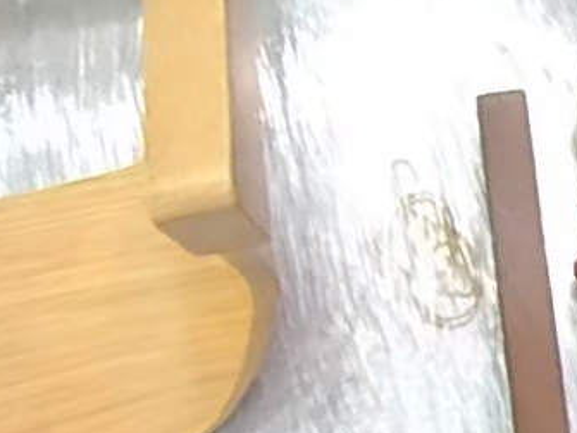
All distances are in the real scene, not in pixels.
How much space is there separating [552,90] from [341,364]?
20.3 cm

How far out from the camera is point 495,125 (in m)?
0.57

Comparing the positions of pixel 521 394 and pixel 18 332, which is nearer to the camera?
pixel 521 394

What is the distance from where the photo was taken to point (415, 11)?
65.4 centimetres

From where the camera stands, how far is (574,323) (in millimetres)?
591

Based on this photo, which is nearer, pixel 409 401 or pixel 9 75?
pixel 409 401

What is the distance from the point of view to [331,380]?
2.023 ft

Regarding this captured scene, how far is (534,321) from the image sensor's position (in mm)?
548

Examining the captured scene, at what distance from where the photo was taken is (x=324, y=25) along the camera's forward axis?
0.66m

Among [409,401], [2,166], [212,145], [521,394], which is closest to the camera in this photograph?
[212,145]

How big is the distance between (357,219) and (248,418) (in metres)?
0.12

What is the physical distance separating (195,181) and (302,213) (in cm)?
28.5

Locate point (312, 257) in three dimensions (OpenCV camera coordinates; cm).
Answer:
(1.4, 2.4, 62.9)

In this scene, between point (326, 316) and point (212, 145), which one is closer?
point (212, 145)

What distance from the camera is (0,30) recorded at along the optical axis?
728mm

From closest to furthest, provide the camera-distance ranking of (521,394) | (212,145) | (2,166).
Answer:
(212,145) → (521,394) → (2,166)

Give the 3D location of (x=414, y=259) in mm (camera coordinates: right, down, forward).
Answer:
(72, 25, 618)

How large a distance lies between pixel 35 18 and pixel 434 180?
0.942ft

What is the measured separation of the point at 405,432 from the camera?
60.1 centimetres

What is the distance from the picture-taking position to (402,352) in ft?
2.00

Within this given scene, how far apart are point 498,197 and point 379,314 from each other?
0.338 ft

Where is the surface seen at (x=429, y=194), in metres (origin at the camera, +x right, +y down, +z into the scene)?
(0.082, -0.013, 0.624)

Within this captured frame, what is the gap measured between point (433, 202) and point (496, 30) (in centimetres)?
11.6
